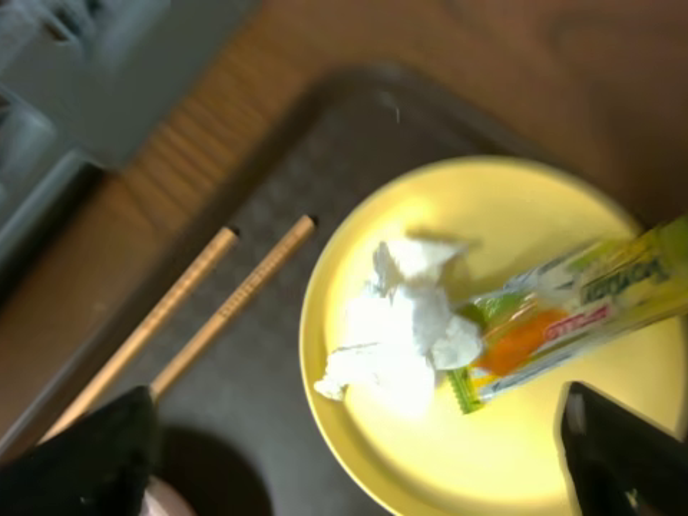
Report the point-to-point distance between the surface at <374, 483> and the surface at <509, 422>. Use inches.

2.9 in.

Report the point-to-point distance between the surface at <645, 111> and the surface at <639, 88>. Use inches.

0.6 in.

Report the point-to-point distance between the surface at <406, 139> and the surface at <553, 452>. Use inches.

7.3 in.

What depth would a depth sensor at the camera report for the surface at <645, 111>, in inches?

10.5 in.

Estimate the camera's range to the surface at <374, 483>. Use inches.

8.8 in.

